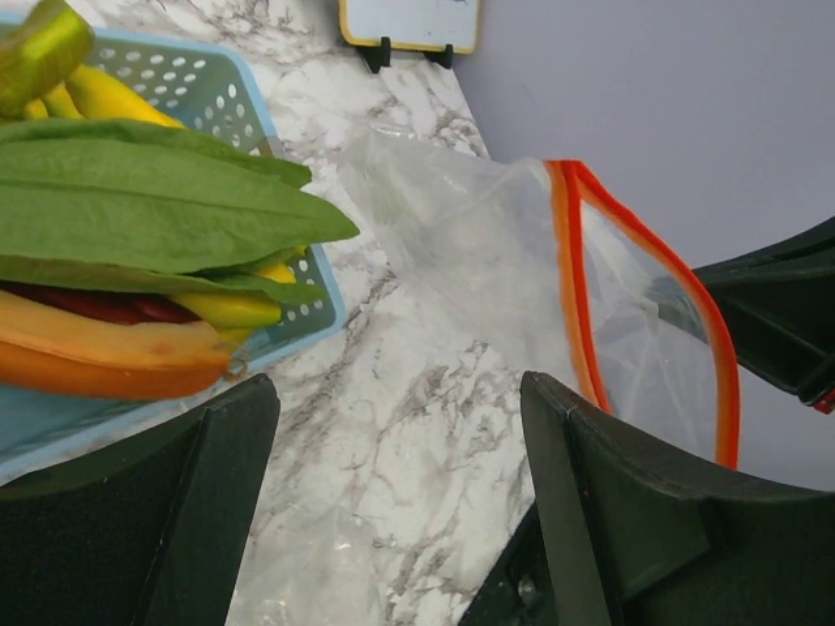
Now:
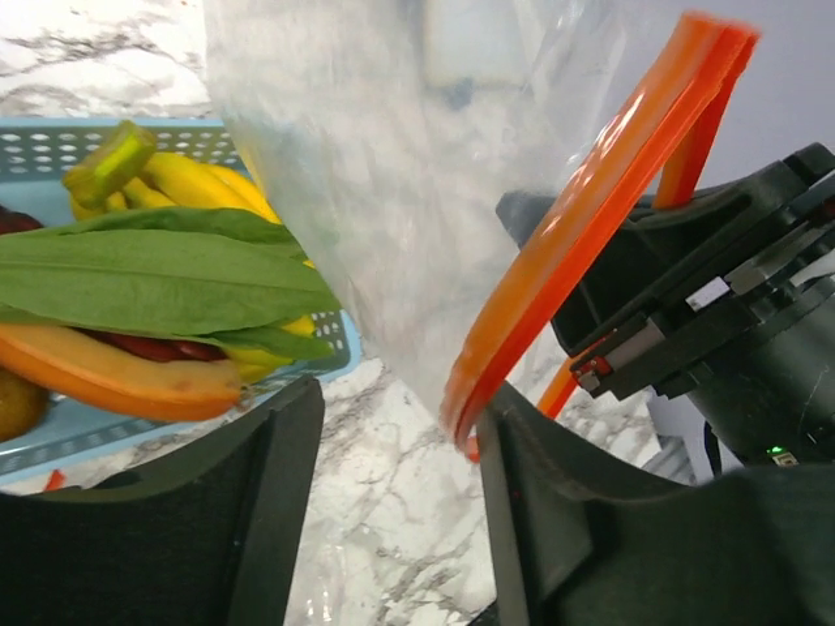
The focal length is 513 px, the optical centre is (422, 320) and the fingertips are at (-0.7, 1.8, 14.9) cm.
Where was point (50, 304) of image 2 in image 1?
out of view
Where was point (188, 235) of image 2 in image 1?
[151, 148]
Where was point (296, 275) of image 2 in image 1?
[287, 199]
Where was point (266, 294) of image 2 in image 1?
[257, 220]
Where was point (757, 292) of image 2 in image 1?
out of view
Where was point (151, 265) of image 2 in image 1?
[113, 182]
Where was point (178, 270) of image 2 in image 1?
[149, 188]
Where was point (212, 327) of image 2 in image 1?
[196, 264]
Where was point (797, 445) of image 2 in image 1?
out of view
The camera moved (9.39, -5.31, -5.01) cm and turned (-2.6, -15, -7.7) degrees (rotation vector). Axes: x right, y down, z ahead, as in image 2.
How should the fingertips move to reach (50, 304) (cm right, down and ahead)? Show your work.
In image 1: out of view, so can't triangulate
Depth by eye ~ 27.4 cm
Right of the camera ~ -20.2 cm
Down from the camera ~ -0.8 cm
From the fingertips = (right, down, depth) - fingertips = (-20.2, -0.8, 27.4) - (-0.7, 1.8, 14.9) = (-19.5, -2.6, 12.5) cm
Between the fingers? no
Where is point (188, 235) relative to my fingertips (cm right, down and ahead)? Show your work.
In image 1: (151, 148)
Lens distortion: small
Corrected for the turn = (151, 148) rotated by (2.6, 15, 7.7) degrees = (326, 114)
Shift in x = 326 - 188 = 138 px
Pixels from centre = 326 - 422 = -96 px
Depth = (focal length * move right - pixels from centre * move ahead) / shift = (513 * 9.39 - (-96) * (-5.01)) / 138 = (4817.07 - 480.96) / 138 = 4336.11 / 138 = 31.4 cm
Right of the camera = (x - centre x) * depth / focal length = (188 - 422) * 31.4 / 513 = -14.3 cm
Down from the camera = (y - centre y) * depth / focal length = (235 - 320) * 31.4 / 513 = -5.2 cm
From the fingertips = (right, down, depth) - fingertips = (-14.3, -5.2, 31.4) - (-0.7, 1.8, 14.9) = (-13.6, -7.0, 16.5) cm
Between the fingers? no
